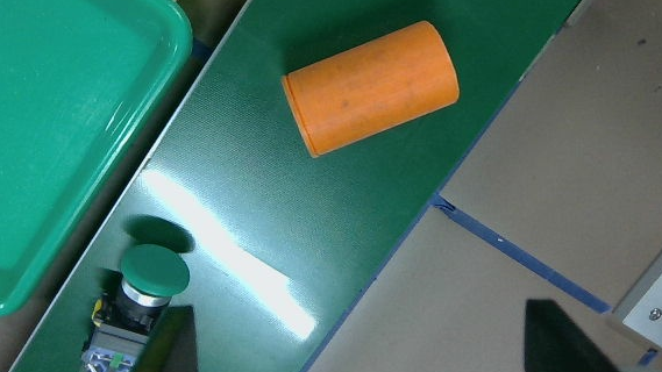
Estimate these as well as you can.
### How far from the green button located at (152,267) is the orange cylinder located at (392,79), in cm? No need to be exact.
Around 17 centimeters

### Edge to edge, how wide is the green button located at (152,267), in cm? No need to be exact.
Around 3 centimeters

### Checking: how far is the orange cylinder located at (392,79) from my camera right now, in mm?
Around 263 millimeters

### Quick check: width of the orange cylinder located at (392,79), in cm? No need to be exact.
Around 4 centimeters

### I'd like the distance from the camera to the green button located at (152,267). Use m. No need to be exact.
Around 0.30 meters

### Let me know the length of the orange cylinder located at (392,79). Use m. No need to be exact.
Around 0.08 meters

